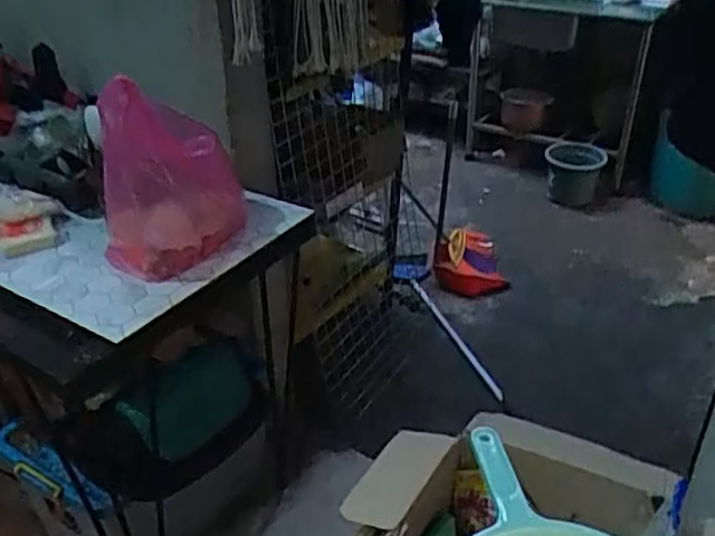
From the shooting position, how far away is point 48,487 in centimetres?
145.3

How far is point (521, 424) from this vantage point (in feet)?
3.68

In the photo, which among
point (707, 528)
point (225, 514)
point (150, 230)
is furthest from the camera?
point (225, 514)

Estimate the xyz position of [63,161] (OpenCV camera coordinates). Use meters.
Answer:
(-0.532, -0.193, 1.319)

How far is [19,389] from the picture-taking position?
148.8 centimetres

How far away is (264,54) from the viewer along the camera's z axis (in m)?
1.28

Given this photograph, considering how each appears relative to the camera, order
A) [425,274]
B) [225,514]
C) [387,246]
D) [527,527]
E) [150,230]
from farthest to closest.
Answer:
1. [425,274]
2. [387,246]
3. [225,514]
4. [150,230]
5. [527,527]

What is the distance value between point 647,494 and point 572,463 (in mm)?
105

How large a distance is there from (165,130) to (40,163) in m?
0.45

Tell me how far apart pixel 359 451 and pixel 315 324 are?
0.36 metres

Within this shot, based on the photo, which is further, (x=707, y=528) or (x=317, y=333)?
(x=317, y=333)

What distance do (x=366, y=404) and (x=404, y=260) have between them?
0.73 meters

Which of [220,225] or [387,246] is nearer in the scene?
[220,225]

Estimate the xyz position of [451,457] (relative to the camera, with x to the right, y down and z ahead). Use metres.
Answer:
(0.142, 0.284, 1.096)

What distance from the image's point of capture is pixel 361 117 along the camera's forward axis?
2111 millimetres

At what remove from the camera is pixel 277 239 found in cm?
133.6

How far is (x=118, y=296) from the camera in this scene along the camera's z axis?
1.22 m

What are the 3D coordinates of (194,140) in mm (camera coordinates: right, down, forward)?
(-237, -186, 1063)

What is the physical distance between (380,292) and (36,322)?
137.3 centimetres

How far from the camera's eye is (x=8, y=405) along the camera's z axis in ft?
5.12

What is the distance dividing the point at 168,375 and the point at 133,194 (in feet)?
1.15

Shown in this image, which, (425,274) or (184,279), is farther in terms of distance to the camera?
(425,274)

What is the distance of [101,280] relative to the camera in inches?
49.56
